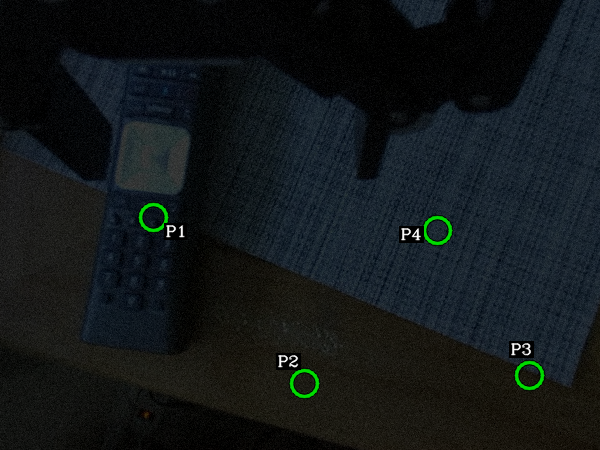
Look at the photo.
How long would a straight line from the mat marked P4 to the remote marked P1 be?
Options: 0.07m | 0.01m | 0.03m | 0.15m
0.15m
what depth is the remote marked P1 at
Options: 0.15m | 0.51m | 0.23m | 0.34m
0.23m
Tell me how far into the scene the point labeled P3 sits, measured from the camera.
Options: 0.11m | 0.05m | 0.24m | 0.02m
0.24m
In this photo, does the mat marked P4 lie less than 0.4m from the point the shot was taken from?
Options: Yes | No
Yes
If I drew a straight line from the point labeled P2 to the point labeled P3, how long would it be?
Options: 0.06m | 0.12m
0.12m
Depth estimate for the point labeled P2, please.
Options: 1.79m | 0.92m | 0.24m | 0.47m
0.24m
